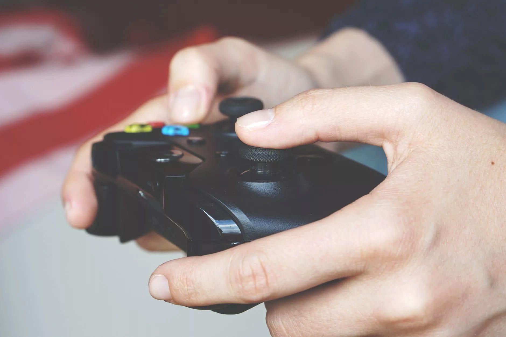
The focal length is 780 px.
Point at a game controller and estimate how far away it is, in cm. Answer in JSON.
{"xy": [216, 184], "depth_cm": 23.5}
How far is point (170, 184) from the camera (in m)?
0.240
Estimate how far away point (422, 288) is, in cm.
21.2
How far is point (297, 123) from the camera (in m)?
0.237
